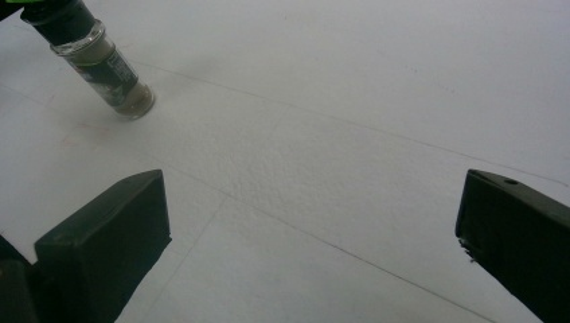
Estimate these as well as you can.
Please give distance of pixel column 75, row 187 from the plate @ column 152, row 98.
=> can't see any plate
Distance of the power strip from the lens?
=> not in view
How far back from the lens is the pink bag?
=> pink bag not found
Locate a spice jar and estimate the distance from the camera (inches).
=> column 101, row 61, 8.9 inches
